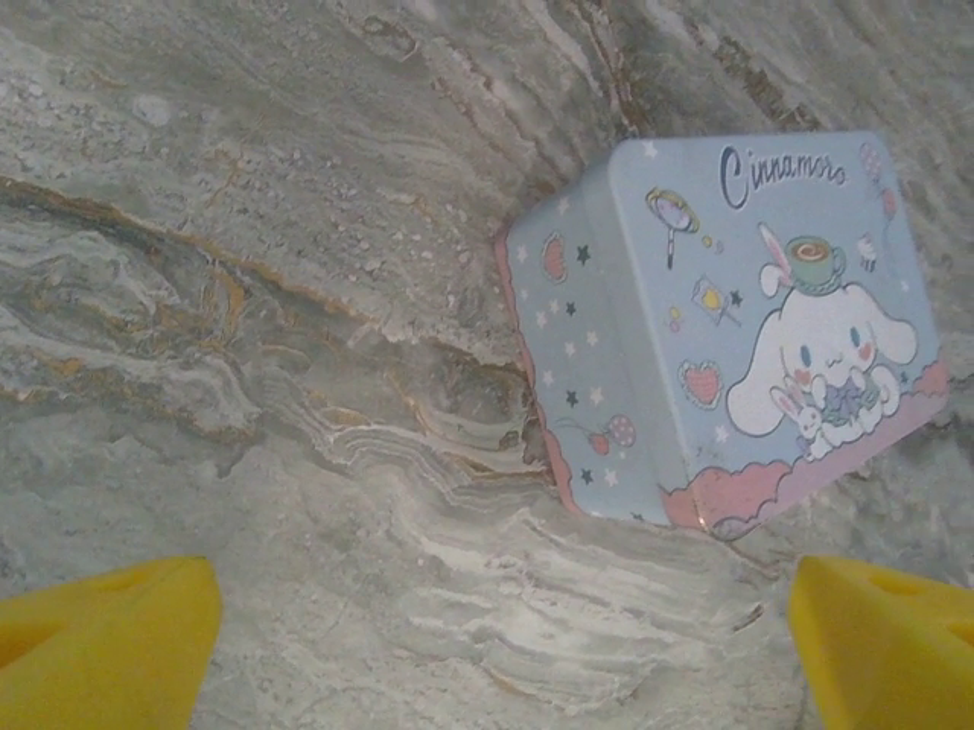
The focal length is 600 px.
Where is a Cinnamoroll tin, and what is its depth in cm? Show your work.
Position in the image: (731, 336)
Endpoints: (677, 138), (774, 514)
Size in pixels = sqrt((774 - 677)^2 + (514 - 138)^2) = 388 px
True size: about 12.7 cm
Distance = focal length * true size / size in pixels = 600 * 12.7 / 388 = 19.6 cm
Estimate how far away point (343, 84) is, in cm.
22.0
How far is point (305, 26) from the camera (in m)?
0.215
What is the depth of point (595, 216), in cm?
18.6
